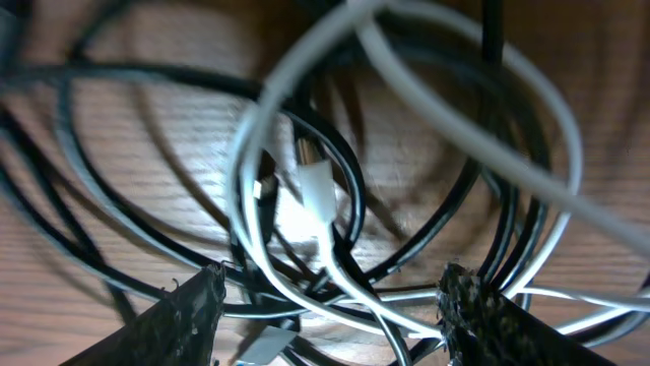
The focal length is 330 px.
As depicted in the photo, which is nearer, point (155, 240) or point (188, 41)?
point (188, 41)

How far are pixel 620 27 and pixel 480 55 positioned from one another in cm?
3.6

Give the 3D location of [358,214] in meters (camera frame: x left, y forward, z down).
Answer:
(-0.011, 0.105, 0.010)

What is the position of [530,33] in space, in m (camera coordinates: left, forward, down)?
(-0.056, 0.088, -0.040)

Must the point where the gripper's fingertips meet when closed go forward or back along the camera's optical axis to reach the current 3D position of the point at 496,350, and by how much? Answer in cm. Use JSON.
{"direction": "back", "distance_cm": 3.4}

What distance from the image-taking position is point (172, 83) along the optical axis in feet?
0.314

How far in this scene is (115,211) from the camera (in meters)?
0.117

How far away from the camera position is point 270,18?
87mm

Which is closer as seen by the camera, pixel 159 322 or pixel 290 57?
pixel 159 322

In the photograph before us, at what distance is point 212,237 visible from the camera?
12.2 centimetres

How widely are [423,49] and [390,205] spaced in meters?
0.051

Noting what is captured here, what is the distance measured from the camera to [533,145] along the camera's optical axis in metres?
0.102

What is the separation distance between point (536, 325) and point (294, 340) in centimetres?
11.1

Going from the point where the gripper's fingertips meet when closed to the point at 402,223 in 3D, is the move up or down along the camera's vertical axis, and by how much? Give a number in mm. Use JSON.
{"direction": "up", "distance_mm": 20}

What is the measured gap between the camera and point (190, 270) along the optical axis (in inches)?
5.14

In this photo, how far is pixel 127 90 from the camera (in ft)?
0.318

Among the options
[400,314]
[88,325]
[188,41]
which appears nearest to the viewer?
[188,41]

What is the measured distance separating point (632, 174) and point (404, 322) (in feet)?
0.299

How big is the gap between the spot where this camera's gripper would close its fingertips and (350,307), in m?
0.039

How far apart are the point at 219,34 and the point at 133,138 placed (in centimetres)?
4.4

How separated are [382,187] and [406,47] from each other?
0.146 feet

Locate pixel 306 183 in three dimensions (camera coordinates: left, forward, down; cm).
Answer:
(0.5, 9.8, 0.1)

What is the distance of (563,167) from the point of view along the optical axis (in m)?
0.107

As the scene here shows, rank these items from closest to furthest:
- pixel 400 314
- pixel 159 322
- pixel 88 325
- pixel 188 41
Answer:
pixel 159 322 → pixel 188 41 → pixel 400 314 → pixel 88 325

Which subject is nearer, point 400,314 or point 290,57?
point 290,57

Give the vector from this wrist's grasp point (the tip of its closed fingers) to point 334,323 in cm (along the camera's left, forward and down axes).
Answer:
(-0.6, 4.9, 2.7)

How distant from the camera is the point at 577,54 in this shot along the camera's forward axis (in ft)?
0.297
